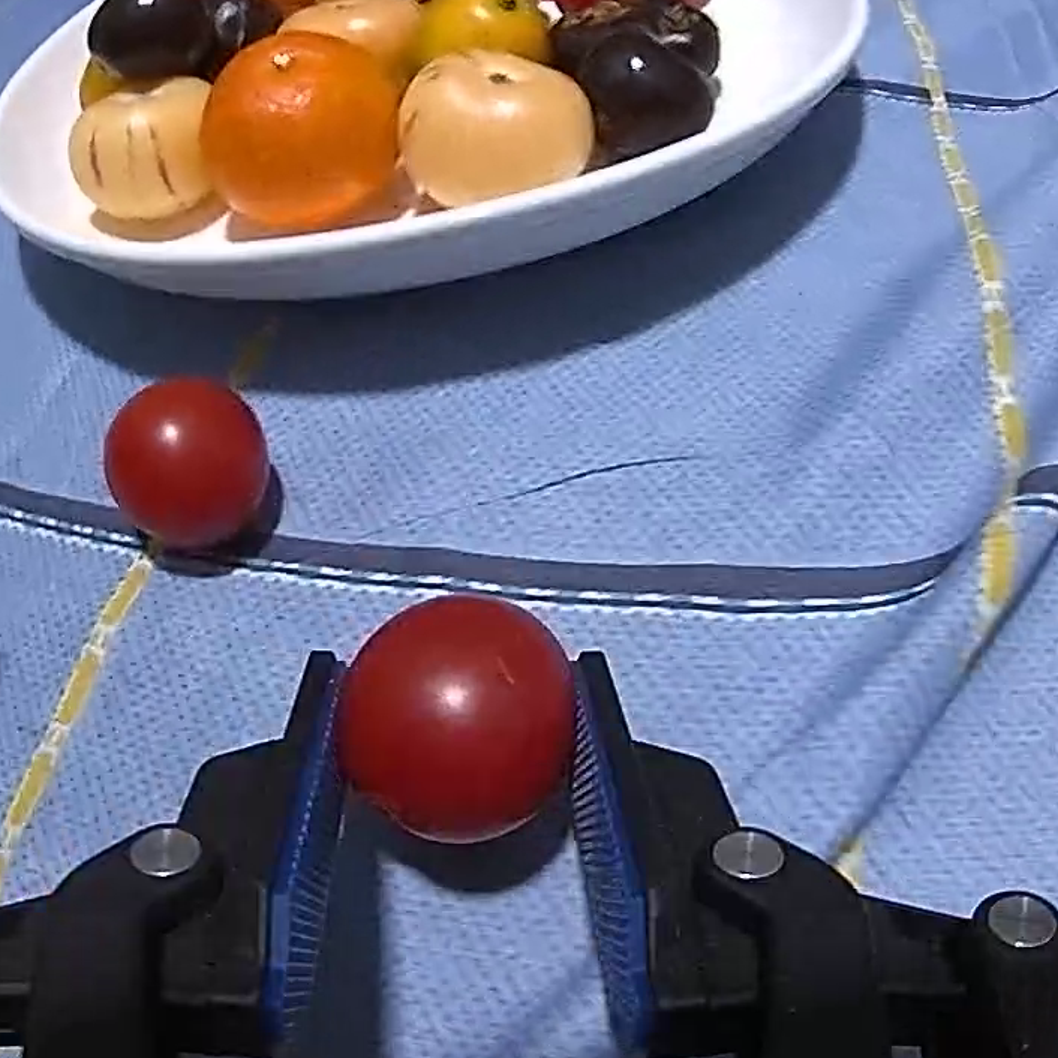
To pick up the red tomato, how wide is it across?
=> 3 cm
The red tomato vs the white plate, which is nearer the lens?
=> the red tomato
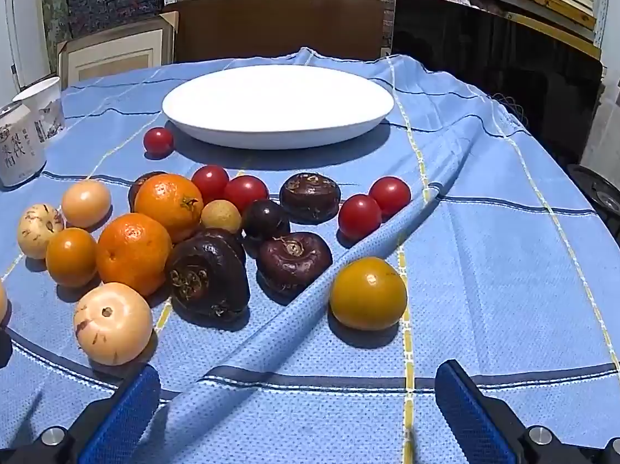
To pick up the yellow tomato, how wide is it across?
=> 4 cm
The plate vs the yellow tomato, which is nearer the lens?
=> the yellow tomato
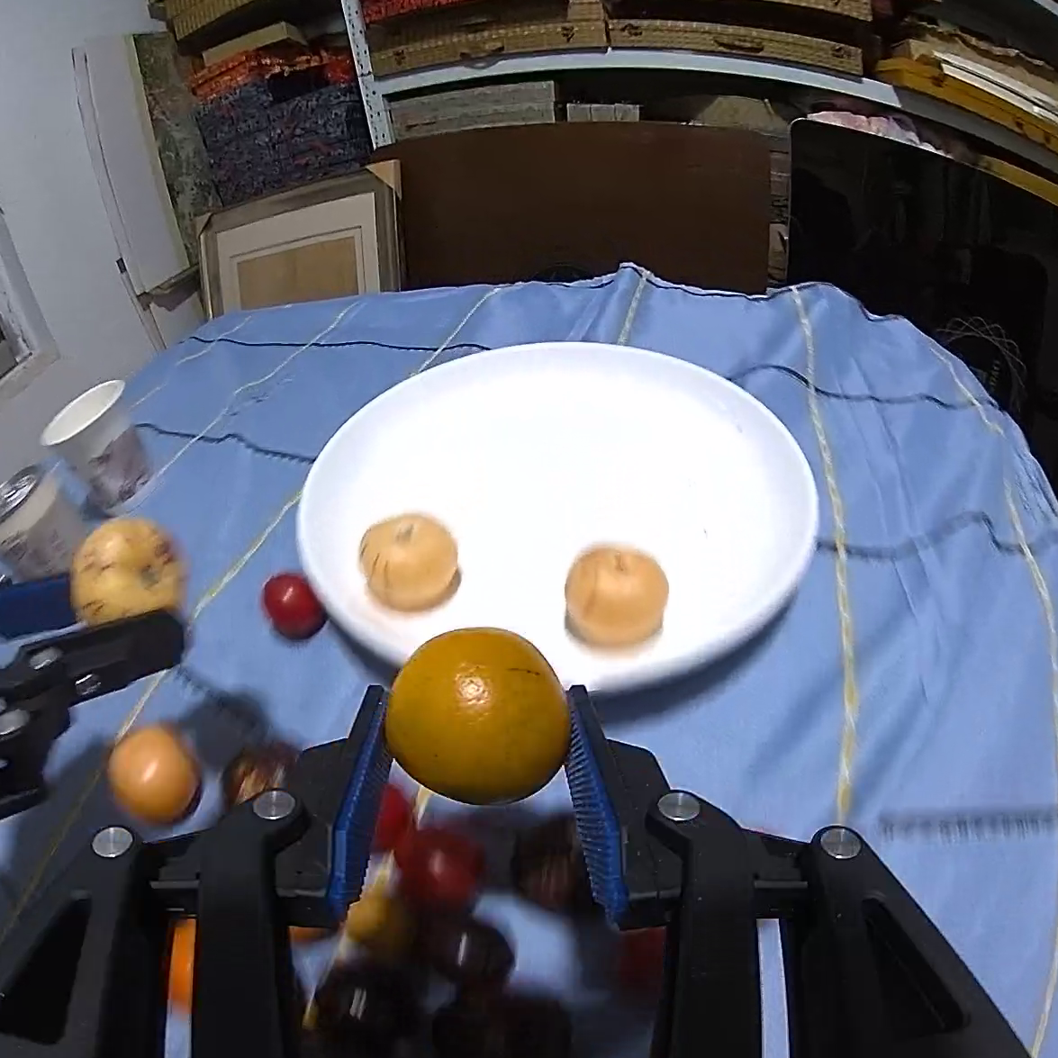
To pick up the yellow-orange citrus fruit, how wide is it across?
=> 4 cm
